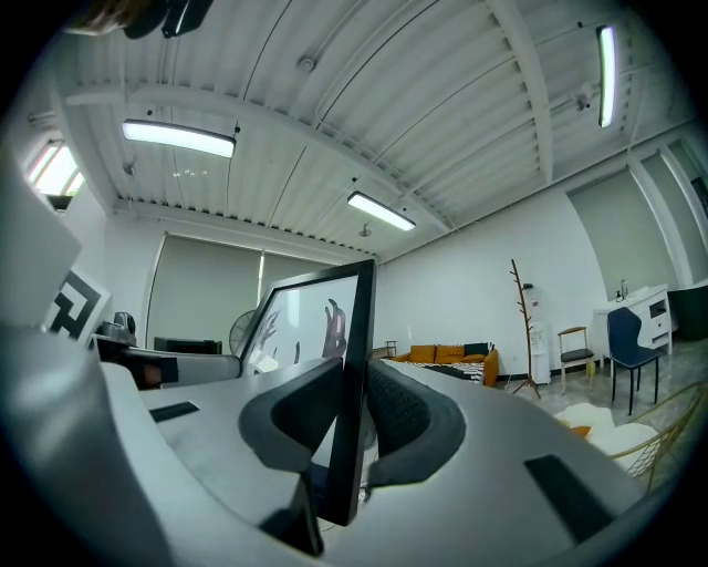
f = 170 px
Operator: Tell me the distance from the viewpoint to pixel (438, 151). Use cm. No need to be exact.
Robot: Somewhere near 151 cm.
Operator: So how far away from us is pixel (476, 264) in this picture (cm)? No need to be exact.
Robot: That's 248 cm.
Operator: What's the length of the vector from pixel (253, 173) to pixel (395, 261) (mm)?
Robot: ~3259 mm
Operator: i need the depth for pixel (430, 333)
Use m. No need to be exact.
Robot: Roughly 2.96 m from the viewpoint.
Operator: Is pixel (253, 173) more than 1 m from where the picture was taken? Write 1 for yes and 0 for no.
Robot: 1
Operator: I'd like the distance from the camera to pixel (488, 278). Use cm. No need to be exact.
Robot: About 230 cm.
